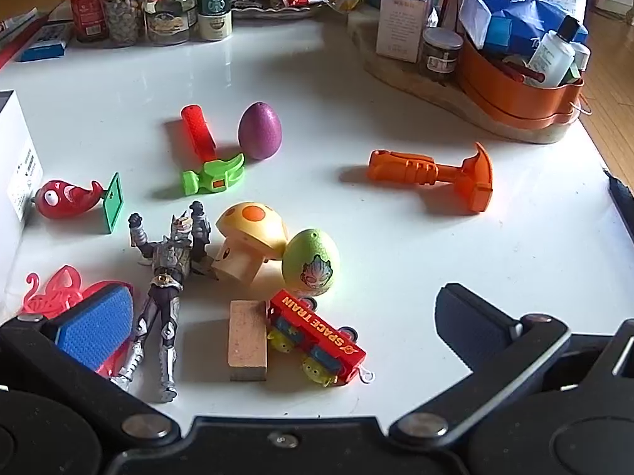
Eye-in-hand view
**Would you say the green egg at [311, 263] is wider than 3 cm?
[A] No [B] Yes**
B

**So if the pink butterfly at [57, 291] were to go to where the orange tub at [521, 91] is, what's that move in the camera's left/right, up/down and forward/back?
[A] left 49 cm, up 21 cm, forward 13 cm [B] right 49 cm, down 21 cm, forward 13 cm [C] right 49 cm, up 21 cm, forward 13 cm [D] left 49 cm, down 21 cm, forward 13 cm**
C

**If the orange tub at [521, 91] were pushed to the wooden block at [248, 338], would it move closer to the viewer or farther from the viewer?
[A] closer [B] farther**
A

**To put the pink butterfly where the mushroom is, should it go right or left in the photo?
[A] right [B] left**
A

